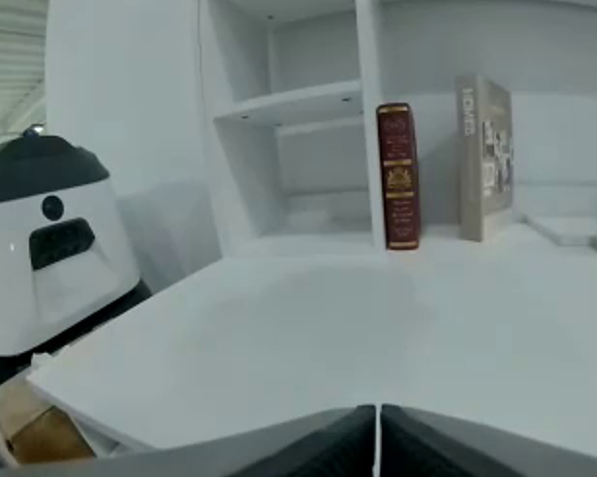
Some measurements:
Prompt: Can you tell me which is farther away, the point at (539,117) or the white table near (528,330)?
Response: The point at (539,117).

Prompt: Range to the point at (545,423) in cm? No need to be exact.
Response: Approximately 10 cm.

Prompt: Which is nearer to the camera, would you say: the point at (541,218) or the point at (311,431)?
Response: The point at (311,431).

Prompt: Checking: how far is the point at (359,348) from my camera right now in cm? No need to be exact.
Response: Approximately 22 cm.

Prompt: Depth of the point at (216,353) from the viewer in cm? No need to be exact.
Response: Approximately 25 cm.

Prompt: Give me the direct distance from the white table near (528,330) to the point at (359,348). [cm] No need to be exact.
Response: Approximately 14 cm.

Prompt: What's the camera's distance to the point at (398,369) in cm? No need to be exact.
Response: Approximately 18 cm.

